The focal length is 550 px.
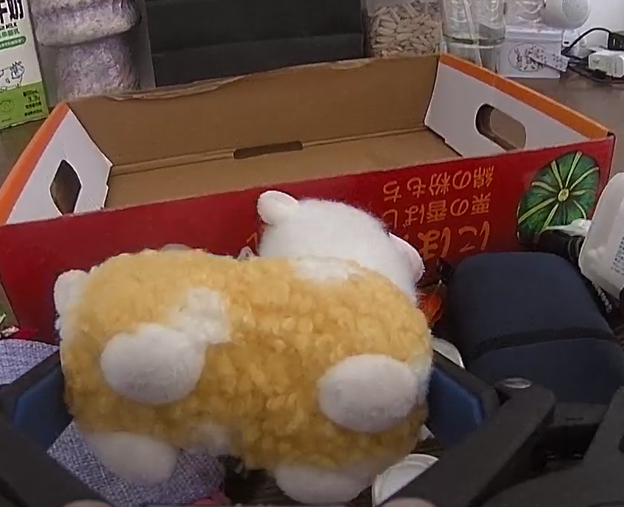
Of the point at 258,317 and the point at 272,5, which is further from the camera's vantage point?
the point at 272,5

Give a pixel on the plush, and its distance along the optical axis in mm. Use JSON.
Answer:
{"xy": [247, 359], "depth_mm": 118}

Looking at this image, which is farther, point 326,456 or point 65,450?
point 65,450

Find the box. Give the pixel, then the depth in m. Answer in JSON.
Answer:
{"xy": [299, 146], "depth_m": 0.465}

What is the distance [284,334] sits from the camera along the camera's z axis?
0.12 m

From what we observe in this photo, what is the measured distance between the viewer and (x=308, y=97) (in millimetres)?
450

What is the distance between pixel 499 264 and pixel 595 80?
1.815 ft

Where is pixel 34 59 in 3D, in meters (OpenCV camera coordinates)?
(-0.344, -0.242, 0.596)

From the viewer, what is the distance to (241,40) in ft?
2.01

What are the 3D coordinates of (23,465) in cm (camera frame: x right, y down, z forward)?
(-4.0, 3.1, 6.7)

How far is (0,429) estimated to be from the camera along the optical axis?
0.07m

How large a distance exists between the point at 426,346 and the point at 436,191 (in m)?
0.14

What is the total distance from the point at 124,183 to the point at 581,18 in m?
0.70

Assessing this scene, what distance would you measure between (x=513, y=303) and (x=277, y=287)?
0.14 meters

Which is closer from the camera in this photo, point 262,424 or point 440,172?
point 262,424

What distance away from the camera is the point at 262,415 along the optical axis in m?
0.12

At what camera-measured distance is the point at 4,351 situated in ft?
0.63

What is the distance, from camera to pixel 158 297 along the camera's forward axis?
0.391 ft

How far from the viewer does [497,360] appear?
200 millimetres
